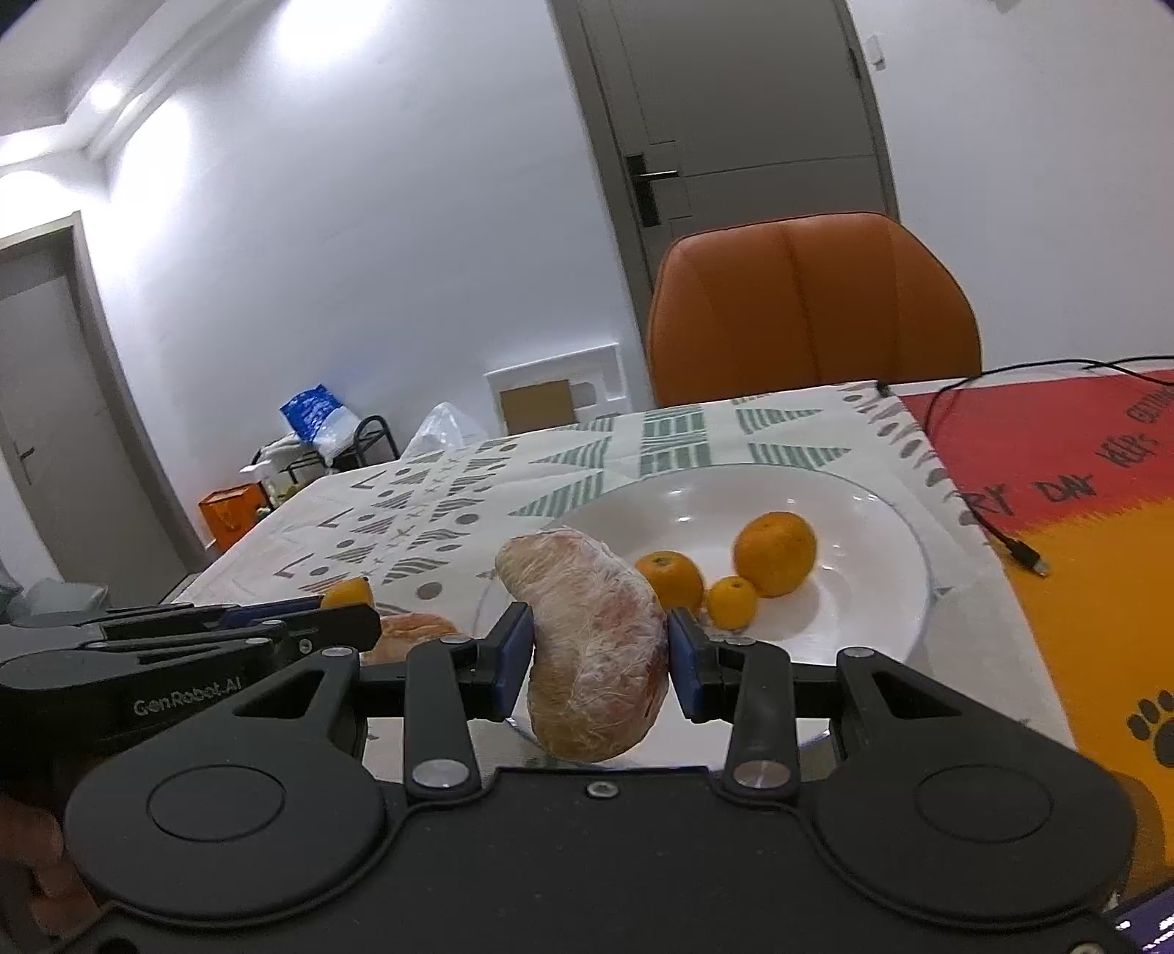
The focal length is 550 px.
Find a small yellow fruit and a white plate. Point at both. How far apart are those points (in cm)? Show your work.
Small yellow fruit: pixel (731, 601), depth ~ 24.0 cm
White plate: pixel (866, 591), depth ~ 22.3 cm
Gap in the image plane ~ 6.0 cm
Depth gap = 24.0 - 22.3 = 1.7 cm
Distance = sqrt(gap in the image plane**2 + depth gap**2) = sqrt(6.0**2 + 1.7**2) = 6.2 cm
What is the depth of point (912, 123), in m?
1.044
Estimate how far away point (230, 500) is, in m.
2.122
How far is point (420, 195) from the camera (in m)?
1.566
